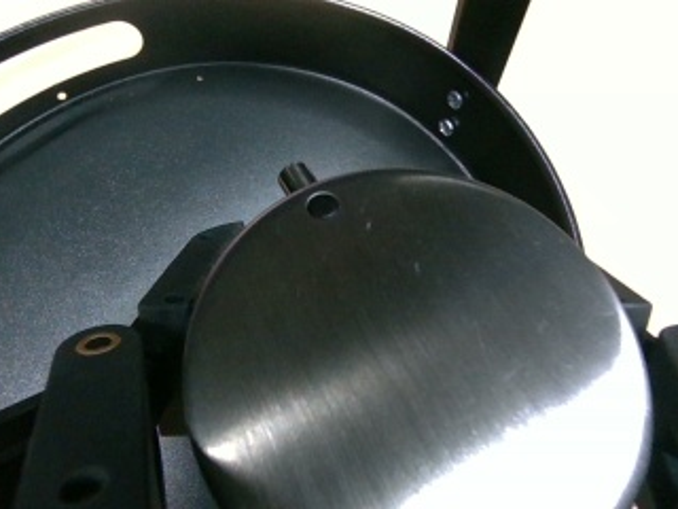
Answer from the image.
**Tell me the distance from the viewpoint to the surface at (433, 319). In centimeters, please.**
7.1 cm

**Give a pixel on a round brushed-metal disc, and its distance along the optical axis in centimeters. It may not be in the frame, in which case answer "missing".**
(414, 359), 6.7 cm

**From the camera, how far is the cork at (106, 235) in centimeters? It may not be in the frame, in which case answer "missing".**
missing

